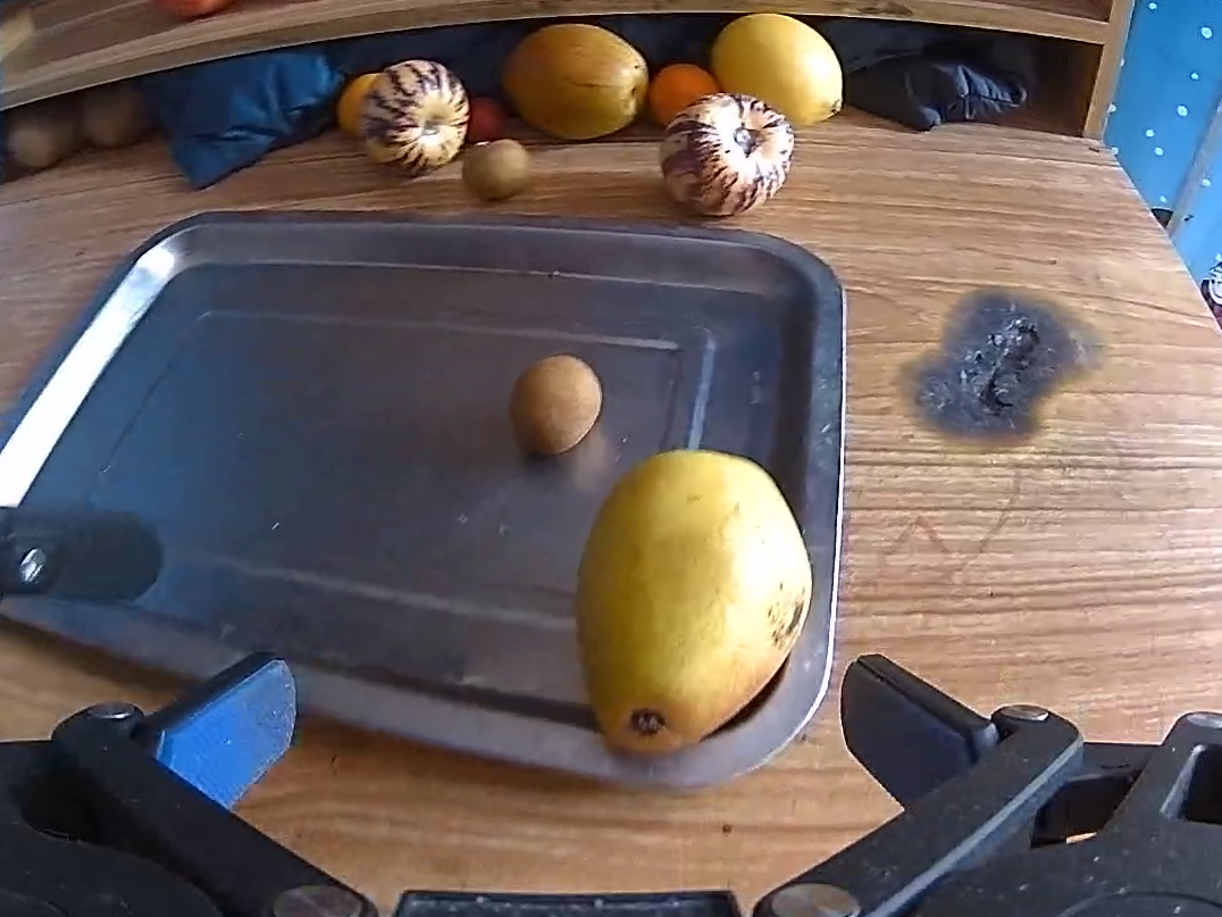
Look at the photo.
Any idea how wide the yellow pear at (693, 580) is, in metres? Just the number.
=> 0.054
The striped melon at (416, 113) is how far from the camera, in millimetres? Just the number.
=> 350
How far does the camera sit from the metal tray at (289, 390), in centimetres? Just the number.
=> 29.9
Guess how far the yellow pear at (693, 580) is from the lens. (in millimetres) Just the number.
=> 175
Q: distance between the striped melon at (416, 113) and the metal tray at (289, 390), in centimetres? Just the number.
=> 14.1
